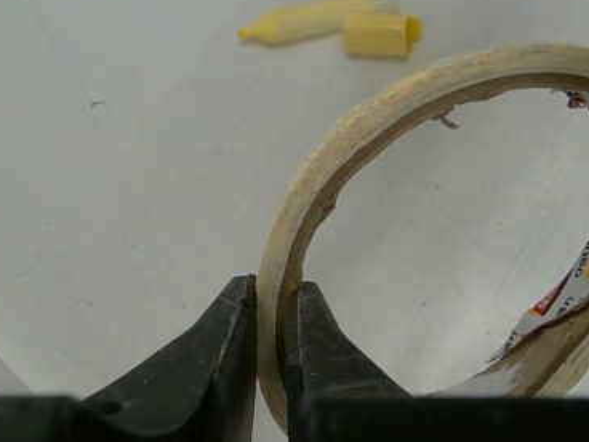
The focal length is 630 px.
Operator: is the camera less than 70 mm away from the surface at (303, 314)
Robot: No.
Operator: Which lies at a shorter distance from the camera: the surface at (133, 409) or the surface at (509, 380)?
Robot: Pretty sure it's the surface at (133, 409).
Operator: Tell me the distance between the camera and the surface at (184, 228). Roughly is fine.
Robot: About 380 mm from the camera.
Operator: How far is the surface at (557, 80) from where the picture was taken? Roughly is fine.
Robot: Close to 121 mm.
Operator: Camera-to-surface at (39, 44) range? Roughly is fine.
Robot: Somewhere near 472 mm.
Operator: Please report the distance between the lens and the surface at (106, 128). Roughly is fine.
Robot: It's roughly 424 mm from the lens.
